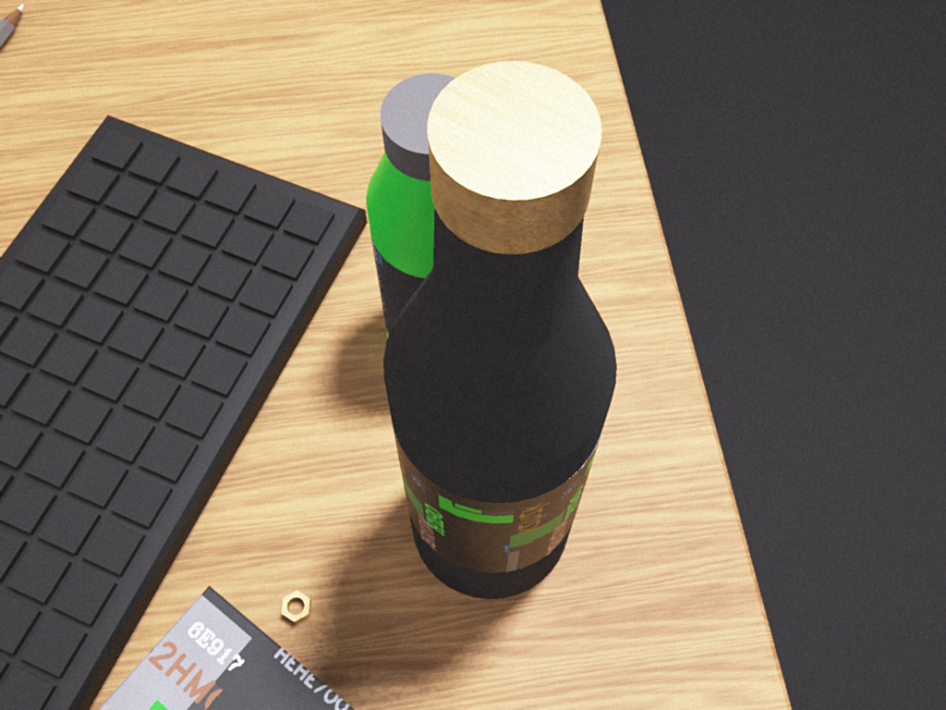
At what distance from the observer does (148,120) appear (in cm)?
46.3

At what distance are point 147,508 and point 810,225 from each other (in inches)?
46.03

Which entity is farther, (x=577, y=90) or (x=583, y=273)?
(x=583, y=273)

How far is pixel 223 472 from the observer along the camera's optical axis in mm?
383

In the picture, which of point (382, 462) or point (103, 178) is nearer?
point (382, 462)

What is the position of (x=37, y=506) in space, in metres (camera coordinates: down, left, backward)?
(0.055, 0.159, -0.363)

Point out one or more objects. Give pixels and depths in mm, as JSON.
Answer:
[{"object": "nut", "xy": [290, 600], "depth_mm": 361}]

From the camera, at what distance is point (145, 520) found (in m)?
0.361

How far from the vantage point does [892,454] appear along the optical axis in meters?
1.204

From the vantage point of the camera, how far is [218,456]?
1.232ft

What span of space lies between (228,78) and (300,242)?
4.51 inches

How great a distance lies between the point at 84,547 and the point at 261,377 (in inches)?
3.52

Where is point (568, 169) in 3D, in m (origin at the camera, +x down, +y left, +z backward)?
(-0.031, -0.016, -0.167)

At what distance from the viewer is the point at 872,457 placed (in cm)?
120.3

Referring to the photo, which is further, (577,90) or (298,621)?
(298,621)

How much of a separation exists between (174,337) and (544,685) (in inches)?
7.66

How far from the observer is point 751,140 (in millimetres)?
1415

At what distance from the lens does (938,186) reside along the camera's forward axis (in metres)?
1.380
